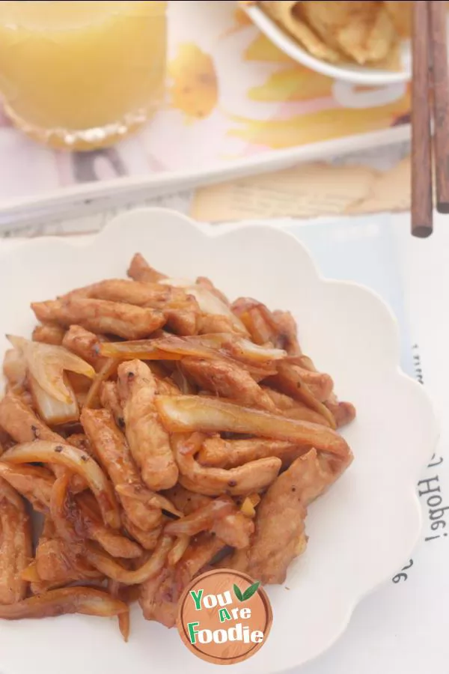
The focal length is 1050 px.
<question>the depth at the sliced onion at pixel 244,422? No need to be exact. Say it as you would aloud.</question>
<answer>Three hundred eighty millimetres</answer>
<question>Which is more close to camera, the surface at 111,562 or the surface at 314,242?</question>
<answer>The surface at 111,562</answer>
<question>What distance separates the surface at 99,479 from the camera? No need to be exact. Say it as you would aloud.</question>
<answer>Three hundred seventy-three millimetres</answer>
